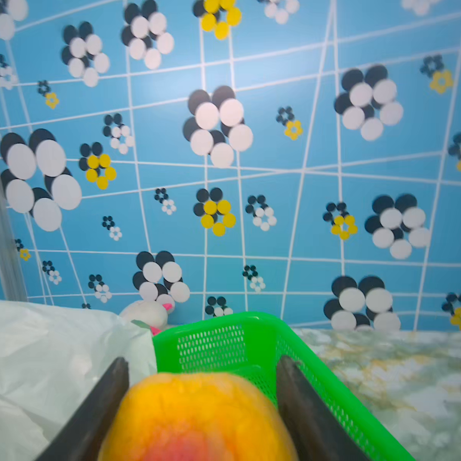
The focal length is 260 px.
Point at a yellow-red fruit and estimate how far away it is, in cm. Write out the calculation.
Pixel: (198, 415)
Edges: (115, 416), (280, 416)
Size in pixels = 280 - 115 = 165 px
Actual size ≈ 4.9 cm
Distance = focal length × actual size / size in pixels = 260 × 4.9 / 165 = 7.7 cm
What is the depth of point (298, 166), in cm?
57.8
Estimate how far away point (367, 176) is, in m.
0.551
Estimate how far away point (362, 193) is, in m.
0.560
